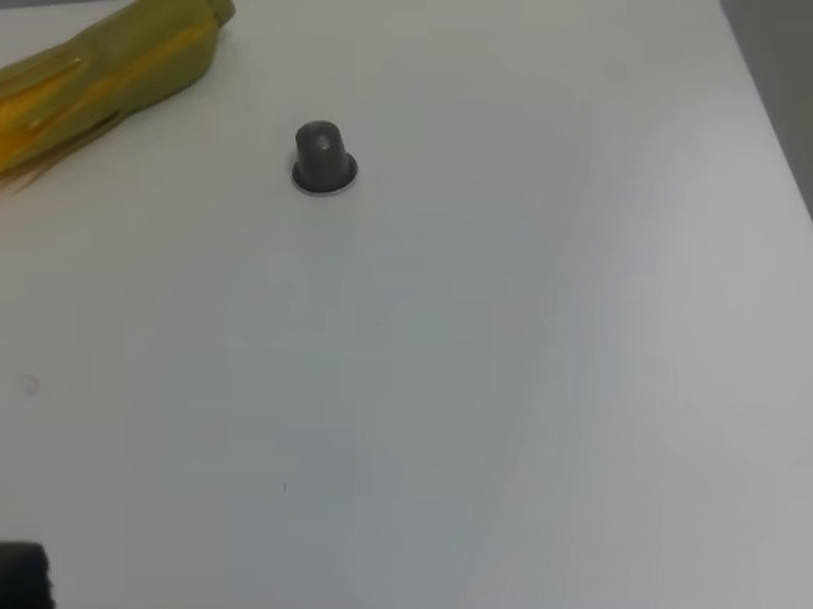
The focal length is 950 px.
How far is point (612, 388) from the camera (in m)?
0.442
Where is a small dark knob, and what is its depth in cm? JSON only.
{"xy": [325, 170], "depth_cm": 51.5}
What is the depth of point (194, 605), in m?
0.381
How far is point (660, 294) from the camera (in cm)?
47.5
